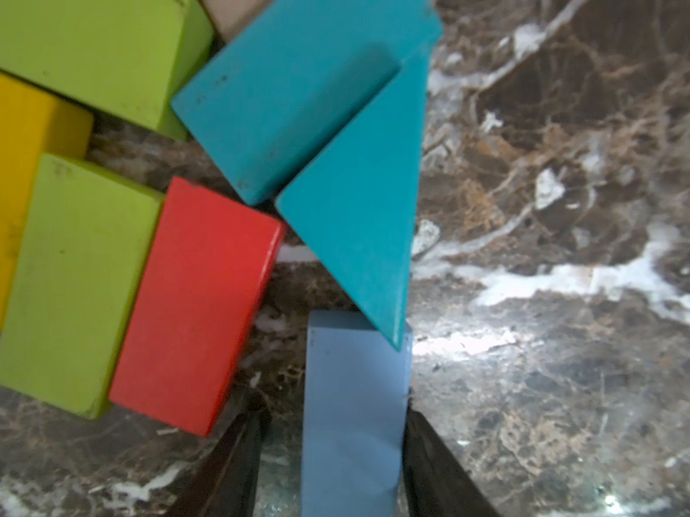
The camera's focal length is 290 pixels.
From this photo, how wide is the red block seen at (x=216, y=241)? 3.0 centimetres
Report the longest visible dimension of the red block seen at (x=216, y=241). 5.9 centimetres
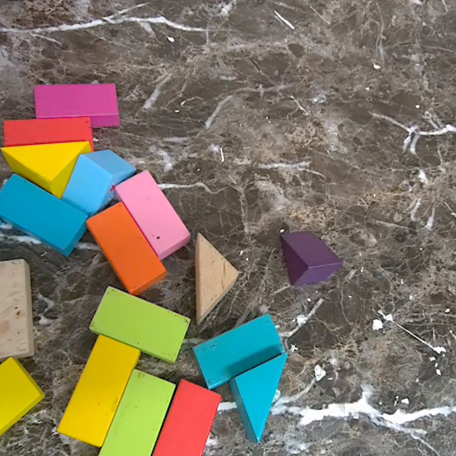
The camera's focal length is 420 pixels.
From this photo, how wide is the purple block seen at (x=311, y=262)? 3.5 centimetres
